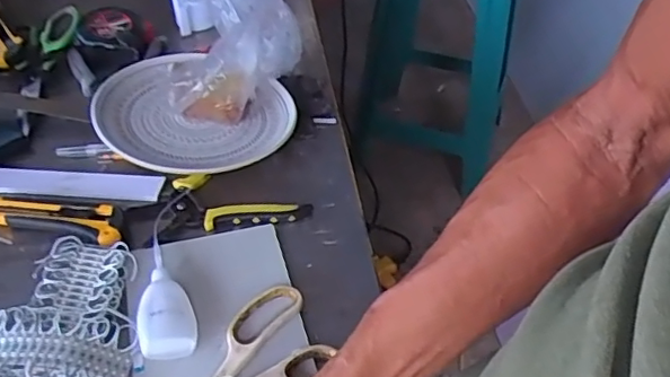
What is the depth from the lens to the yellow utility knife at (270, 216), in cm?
61.8
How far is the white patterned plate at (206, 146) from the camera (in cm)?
69.2
